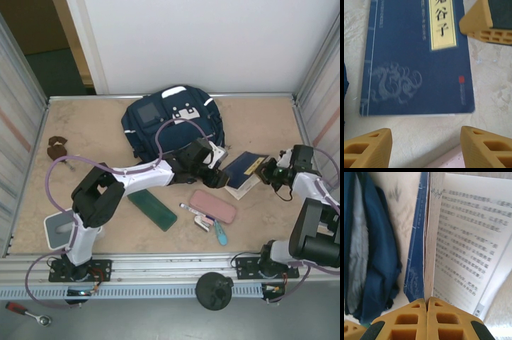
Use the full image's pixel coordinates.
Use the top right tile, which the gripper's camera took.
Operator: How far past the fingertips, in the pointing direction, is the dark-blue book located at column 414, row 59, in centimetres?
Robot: 9.2 centimetres
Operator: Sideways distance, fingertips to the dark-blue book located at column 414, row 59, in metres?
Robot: Left: 0.012 metres
